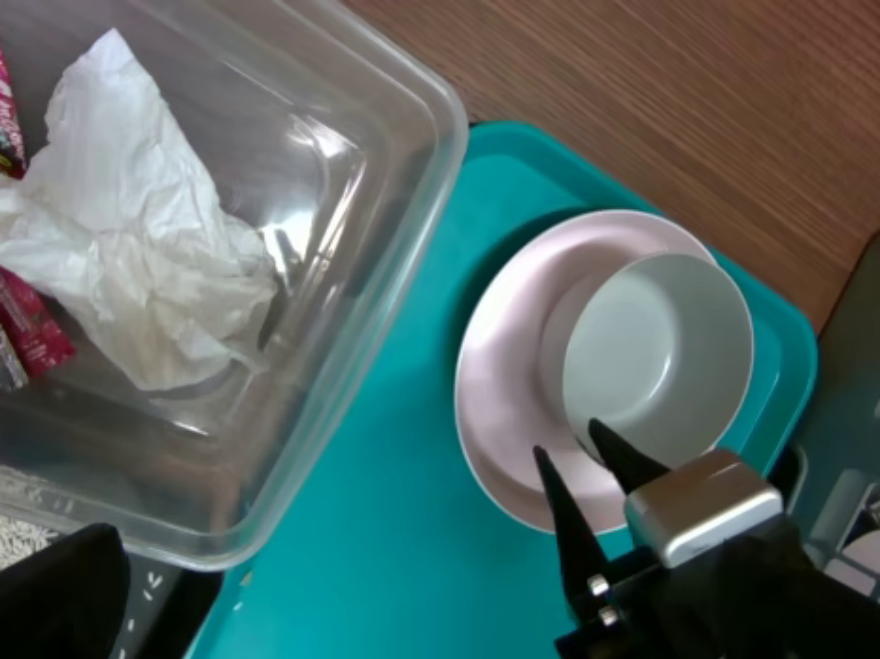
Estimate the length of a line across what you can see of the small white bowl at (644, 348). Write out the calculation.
Physical span ≈ 12.3 cm
Edges: (541, 345), (750, 367)
Span in pixels = √((750 - 541)² + (367 - 345)²) = 210 px
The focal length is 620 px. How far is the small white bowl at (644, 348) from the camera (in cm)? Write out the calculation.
Distance = focal length × physical span / span in pixels = 620 × 12.3 / 210 = 36.3 cm
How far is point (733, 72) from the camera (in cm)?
36.0
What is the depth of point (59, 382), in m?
0.272
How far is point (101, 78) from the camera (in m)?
0.235
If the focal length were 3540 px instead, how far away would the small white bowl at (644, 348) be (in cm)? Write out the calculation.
Distance = focal length × physical span / span in pixels = 3540 × 12.3 / 210 = 207.3 cm
